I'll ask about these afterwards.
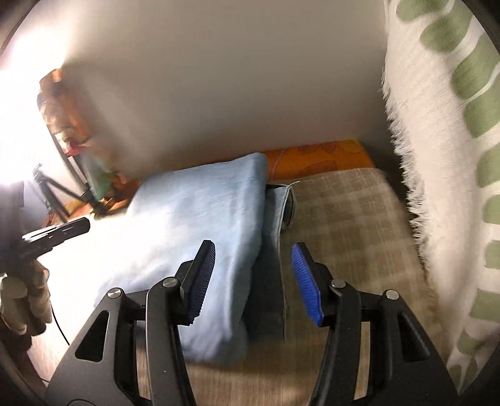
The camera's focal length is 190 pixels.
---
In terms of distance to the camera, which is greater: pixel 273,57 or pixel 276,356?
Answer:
The farther one is pixel 273,57.
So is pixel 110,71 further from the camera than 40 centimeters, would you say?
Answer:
No.
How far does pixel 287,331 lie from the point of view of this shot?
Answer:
Looks like 15.0 centimeters.
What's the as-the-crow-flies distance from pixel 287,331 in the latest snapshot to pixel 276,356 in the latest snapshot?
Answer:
Around 2.8 centimeters.
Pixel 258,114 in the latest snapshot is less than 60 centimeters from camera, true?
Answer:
Yes.
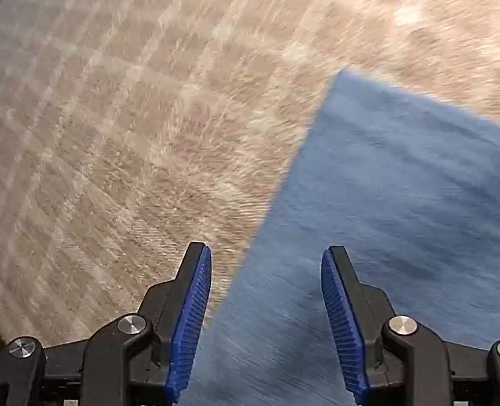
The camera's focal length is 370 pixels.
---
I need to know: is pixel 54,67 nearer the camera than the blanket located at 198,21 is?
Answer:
No.
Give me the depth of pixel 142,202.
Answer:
The camera is 15.7 centimeters from pixel 142,202.
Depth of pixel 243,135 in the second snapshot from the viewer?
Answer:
Looks like 14.4 centimeters.
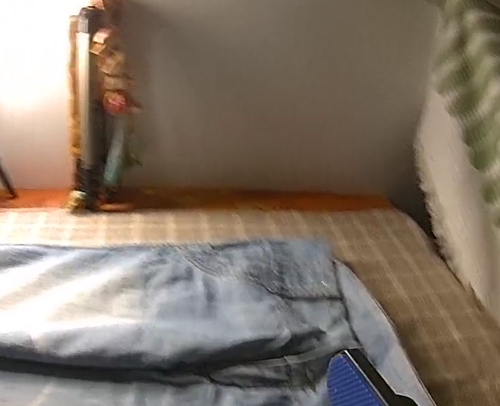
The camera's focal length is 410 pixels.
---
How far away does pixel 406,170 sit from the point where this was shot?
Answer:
Pixel 406,170 sits about 70.2 centimeters away.
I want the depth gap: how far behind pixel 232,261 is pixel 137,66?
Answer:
8.8 centimeters, approximately.
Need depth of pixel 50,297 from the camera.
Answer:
The depth is 40.3 centimeters.
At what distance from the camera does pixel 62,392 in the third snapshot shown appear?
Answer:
It's roughly 29.4 centimeters from the lens.
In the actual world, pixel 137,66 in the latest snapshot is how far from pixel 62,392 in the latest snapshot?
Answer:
I'd say 46.1 centimeters.
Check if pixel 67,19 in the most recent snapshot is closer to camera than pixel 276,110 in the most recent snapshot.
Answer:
Yes.
